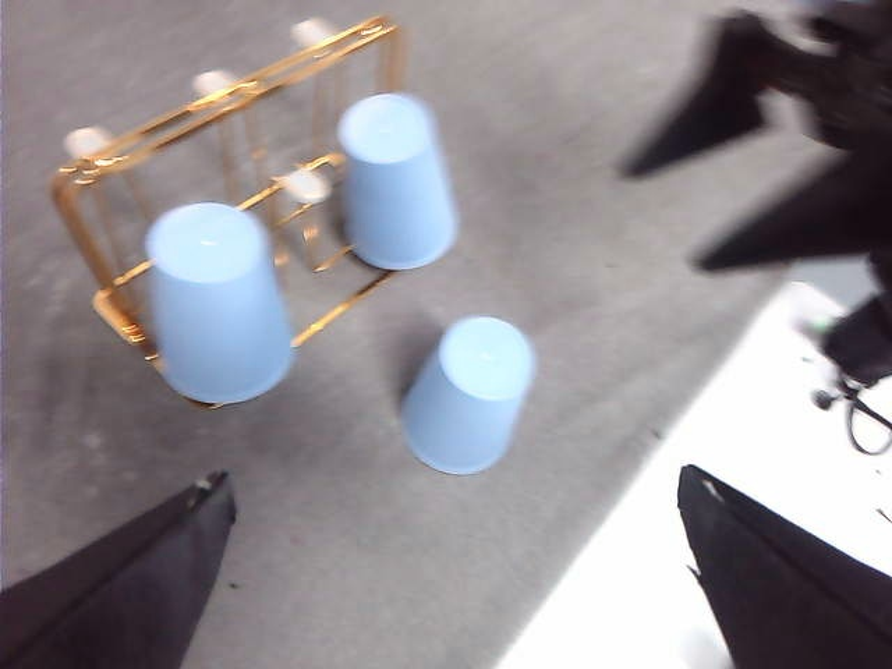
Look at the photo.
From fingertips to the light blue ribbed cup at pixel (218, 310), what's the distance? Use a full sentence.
The gap from the gripper tips to the light blue ribbed cup at pixel (218, 310) is around 26 centimeters.

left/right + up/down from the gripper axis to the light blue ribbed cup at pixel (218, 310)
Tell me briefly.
Move 13 centimeters left and 4 centimeters down.

